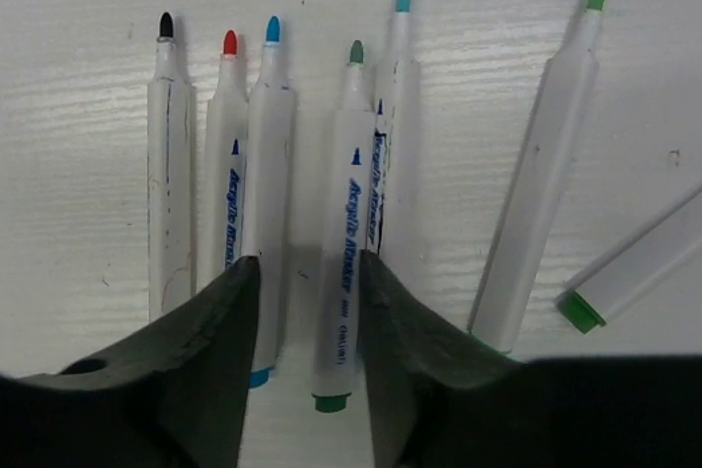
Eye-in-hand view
Question: Is the separation between the seventh barrel at <666, 243> and the tool tip below 70 mm?
a. No b. Yes
Answer: a

